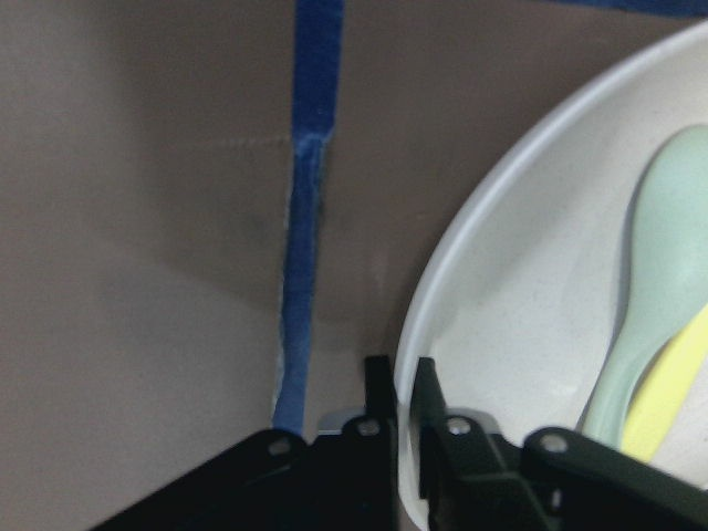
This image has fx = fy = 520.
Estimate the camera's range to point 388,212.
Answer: 13.8 centimetres.
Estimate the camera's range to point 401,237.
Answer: 14.3 centimetres.
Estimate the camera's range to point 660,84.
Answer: 13.2 centimetres.
